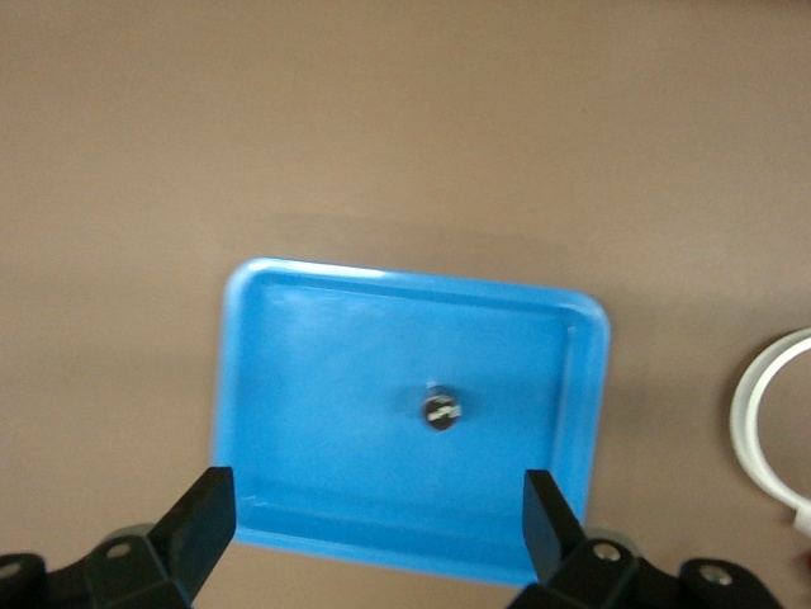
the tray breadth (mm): 340
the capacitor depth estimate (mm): 408
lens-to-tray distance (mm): 462
